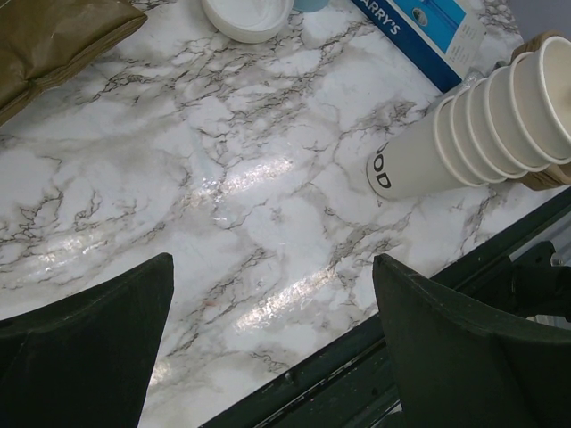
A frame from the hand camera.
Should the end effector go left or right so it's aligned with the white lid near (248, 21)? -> Left.
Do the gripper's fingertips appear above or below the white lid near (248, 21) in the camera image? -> Below.
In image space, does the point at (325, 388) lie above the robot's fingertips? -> No.
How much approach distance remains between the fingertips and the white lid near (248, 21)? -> Approx. 0.291 m.
